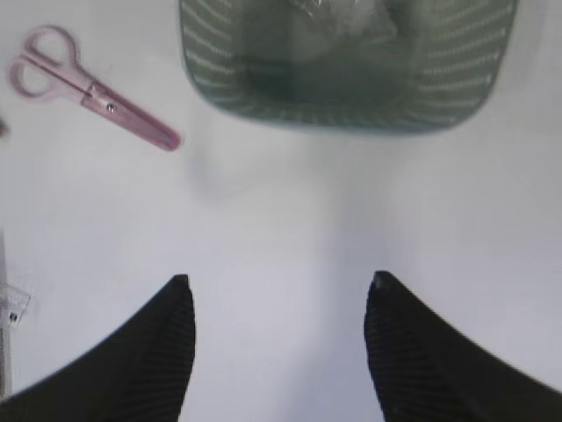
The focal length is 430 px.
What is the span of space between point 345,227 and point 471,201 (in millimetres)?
87

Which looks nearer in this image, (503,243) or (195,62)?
(195,62)

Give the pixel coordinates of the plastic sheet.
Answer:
(351, 13)

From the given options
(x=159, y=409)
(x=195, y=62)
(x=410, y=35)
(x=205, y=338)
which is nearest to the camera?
(x=159, y=409)

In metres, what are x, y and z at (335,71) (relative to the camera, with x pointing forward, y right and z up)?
(0.281, 0.034, 0.080)

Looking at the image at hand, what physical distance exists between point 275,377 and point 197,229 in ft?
0.397

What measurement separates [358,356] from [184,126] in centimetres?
20.4

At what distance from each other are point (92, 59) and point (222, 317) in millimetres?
199

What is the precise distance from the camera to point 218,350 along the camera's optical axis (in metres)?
0.312

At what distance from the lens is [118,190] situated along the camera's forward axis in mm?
301

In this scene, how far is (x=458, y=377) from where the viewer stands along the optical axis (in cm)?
7.1

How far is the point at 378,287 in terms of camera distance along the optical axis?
4.18 inches

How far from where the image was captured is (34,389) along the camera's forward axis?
68mm

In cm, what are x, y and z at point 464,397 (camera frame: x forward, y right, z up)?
(6.5, 2.7, -3.0)

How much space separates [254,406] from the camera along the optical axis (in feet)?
1.037

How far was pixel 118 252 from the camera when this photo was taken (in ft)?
1.004

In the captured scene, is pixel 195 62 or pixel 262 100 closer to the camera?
pixel 195 62

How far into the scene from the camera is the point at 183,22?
0.203m

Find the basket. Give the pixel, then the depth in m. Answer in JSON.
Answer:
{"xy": [348, 97], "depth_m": 0.282}
